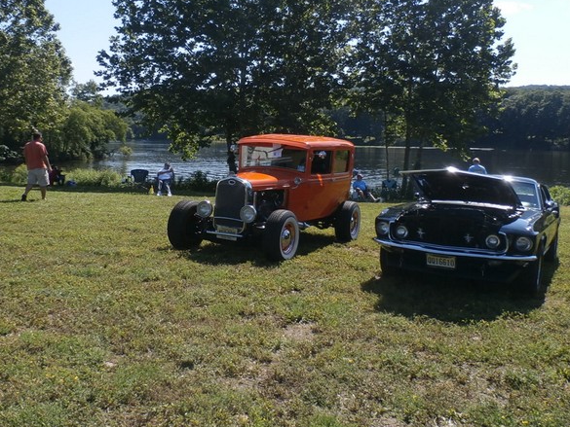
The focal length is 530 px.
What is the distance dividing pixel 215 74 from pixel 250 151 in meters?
16.8

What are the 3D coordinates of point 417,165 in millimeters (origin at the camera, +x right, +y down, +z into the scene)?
(7414, -2681, 29453)

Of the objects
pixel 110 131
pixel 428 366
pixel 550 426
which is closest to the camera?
pixel 550 426

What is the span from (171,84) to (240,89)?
3372 millimetres

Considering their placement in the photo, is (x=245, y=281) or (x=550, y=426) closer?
(x=550, y=426)

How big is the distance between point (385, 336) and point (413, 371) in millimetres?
730

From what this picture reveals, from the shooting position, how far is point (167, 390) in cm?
387

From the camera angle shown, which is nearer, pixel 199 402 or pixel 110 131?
pixel 199 402

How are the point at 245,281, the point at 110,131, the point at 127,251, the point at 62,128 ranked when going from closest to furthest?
the point at 245,281
the point at 127,251
the point at 62,128
the point at 110,131

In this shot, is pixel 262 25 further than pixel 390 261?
Yes

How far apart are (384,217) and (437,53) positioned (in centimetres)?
2208

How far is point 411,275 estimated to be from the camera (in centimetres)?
734

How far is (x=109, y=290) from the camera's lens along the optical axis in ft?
20.1

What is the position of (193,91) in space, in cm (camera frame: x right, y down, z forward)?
(-442, -588, 2518)

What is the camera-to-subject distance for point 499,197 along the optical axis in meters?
7.47

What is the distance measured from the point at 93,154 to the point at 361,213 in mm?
65847

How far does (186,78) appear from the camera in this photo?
2493 cm

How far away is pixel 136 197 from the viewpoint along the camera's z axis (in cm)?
1701

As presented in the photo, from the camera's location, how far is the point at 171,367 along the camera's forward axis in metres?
4.24

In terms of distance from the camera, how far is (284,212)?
7.96 metres

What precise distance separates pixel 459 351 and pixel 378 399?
4.01 feet

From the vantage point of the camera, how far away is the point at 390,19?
27.2 m

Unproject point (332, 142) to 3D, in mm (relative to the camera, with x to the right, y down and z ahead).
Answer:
(874, -1305, 9610)
